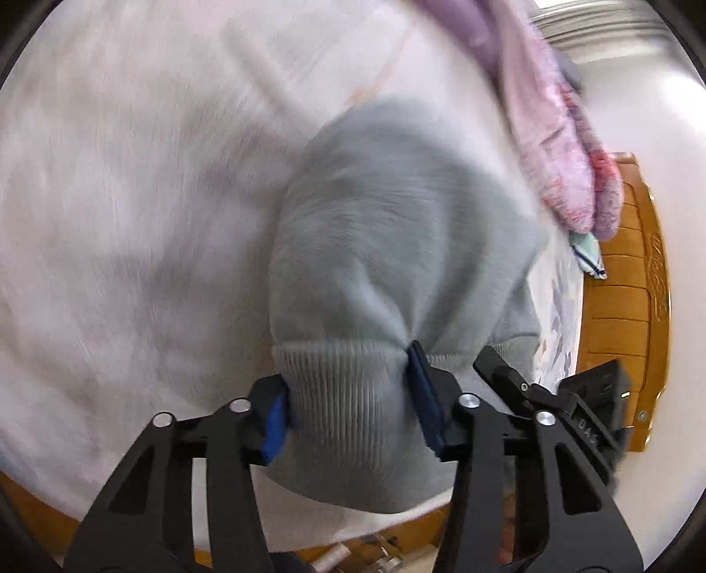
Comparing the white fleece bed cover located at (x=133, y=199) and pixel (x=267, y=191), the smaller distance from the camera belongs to the white fleece bed cover located at (x=133, y=199).
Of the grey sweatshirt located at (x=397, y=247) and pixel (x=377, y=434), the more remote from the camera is the grey sweatshirt located at (x=397, y=247).
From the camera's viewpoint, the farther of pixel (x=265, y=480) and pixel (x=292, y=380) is pixel (x=265, y=480).
